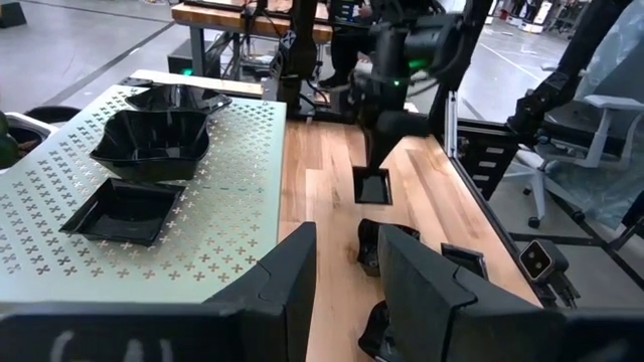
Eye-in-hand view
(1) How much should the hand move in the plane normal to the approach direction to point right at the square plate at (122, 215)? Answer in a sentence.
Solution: Go 162 millimeters to the left and 50 millimeters down.
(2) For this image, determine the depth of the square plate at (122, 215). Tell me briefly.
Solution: Looks like 243 millimeters.
